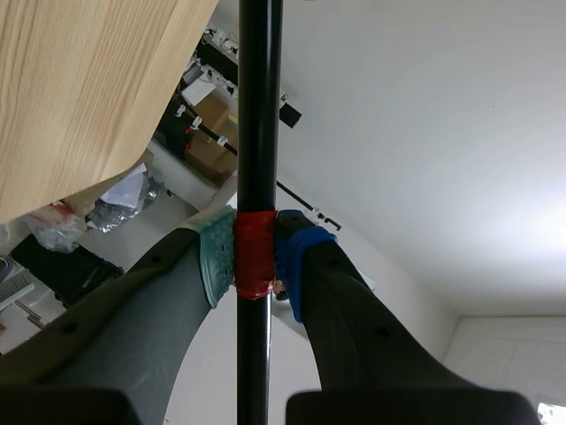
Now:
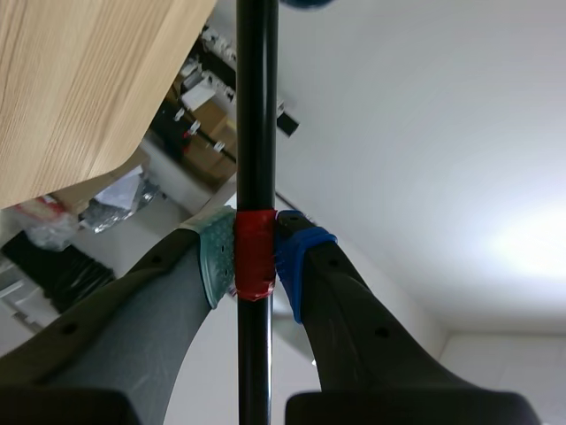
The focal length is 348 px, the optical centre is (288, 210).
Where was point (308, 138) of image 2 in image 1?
[310, 129]
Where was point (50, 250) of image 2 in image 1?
[60, 251]
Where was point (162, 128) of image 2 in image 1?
[163, 125]
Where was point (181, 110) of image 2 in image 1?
[182, 106]
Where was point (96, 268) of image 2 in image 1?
[106, 268]
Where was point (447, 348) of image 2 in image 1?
[458, 331]
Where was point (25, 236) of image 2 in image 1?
[34, 239]
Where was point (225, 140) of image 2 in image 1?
[227, 135]
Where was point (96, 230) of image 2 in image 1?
[104, 230]
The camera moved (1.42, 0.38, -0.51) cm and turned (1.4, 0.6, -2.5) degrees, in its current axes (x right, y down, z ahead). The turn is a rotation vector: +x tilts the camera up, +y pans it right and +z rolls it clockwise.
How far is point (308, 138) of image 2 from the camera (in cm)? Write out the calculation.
Match in image 1: (310, 129)
Lens distortion: small
Without the rotation = (310, 129) rotated by (-1.4, -0.6, 2.5) degrees = (310, 139)
Disparity in x = 310 - 308 = 2 px, too small to triangulate
Estimated depth ≈ 195.0 cm
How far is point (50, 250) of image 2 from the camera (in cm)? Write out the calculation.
Match in image 1: (60, 251)
Lens distortion: small
Without the rotation = (60, 251) rotated by (-1.4, -0.6, 2.5) degrees = (52, 250)
Disparity in x = 52 - 50 = 2 px, too small to triangulate
Estimated depth ≈ 197.6 cm
